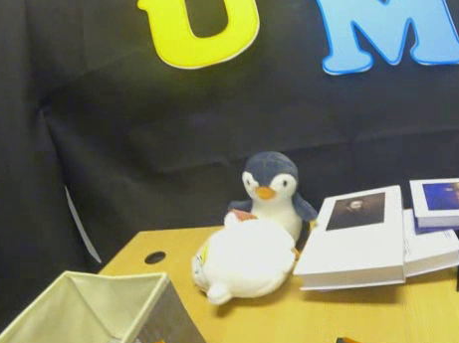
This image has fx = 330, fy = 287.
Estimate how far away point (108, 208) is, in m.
1.040
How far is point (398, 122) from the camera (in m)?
0.657
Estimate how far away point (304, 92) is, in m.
0.692
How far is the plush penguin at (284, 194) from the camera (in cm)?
63.5
